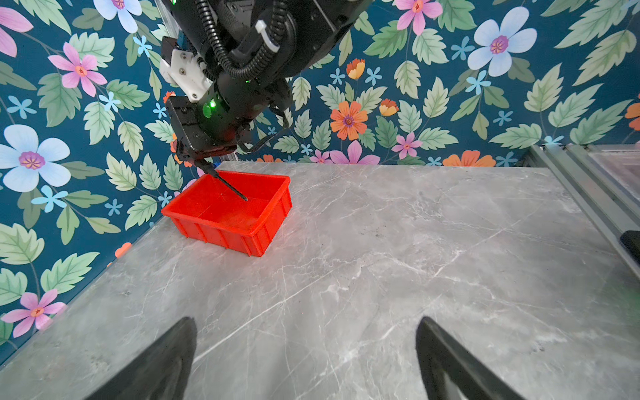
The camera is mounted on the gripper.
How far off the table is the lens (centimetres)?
approximately 26.7 cm
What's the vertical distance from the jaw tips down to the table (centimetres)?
approximately 17.1 cm
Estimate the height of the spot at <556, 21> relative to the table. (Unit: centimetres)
approximately 19.5 cm
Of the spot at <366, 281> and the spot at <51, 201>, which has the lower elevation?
the spot at <366, 281>
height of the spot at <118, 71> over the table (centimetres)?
approximately 25.3 cm
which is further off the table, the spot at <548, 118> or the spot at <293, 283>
the spot at <548, 118>
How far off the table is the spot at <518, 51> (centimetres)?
approximately 16.3 cm
